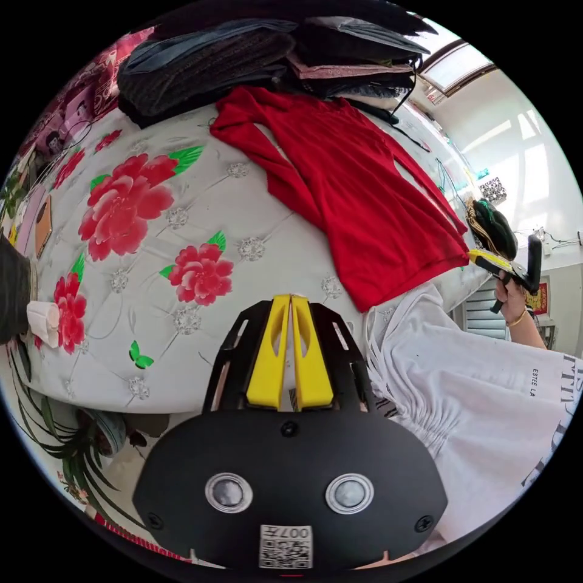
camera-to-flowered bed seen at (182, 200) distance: 7.6 inches
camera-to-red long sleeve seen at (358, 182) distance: 10.7 inches
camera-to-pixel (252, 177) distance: 8.9 inches
